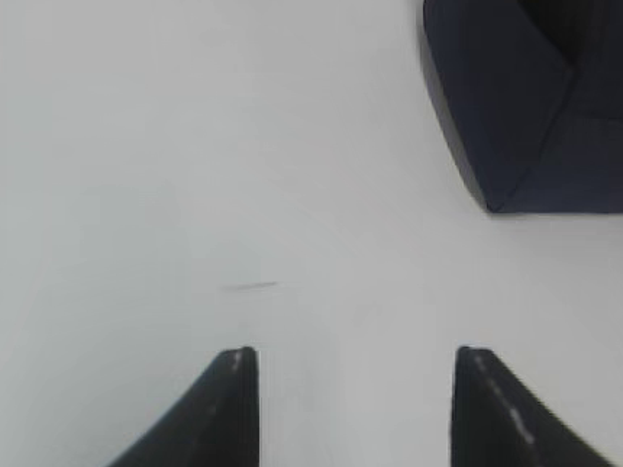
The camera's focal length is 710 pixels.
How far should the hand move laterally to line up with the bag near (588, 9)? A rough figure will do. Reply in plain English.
It's 125 millimetres right.

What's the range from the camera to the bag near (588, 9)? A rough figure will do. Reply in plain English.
I'd estimate 360 millimetres.

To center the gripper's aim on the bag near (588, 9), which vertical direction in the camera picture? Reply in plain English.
Camera frame says up.

